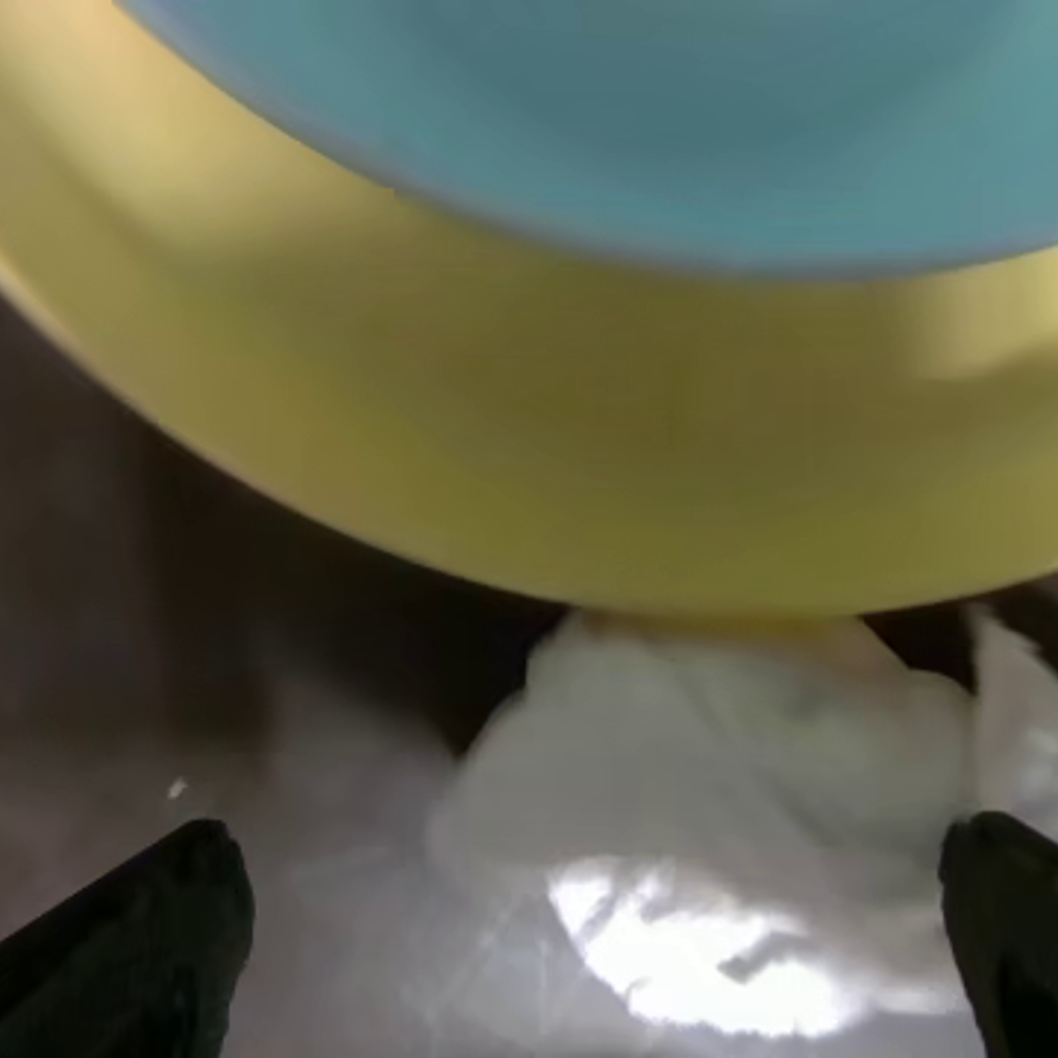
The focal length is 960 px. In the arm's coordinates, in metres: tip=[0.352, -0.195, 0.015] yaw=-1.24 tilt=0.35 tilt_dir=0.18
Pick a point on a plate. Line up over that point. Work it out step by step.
Plate: pixel (624, 439)
Where the gripper would land: (578, 856)
Error right in the picture ≈ 0.005 m
Error up in the picture ≈ 0.043 m
Picture right, in the arm's axes = (cos(yaw), sin(yaw)) = (cos(-1.24), sin(-1.24)) = (0.325, -0.946)
Picture up, in the arm's axes = (-sin(yaw), cos(yaw)) = (0.946, 0.325)
Move = error right × picture right + error up × picture up = 0.005 × (0.325, -0.946) + 0.043 × (0.946, 0.325) = (0.042, 0.009) m
Goal = tip + move = (0.352, -0.195) + (0.042, 0.009) = (0.394, -0.186) m
Distance to move = √(0.042² + 0.009²) = 0.043 m
Lined up before moving (within 0.02 m)? 0.043 ≥ 0.02, so no
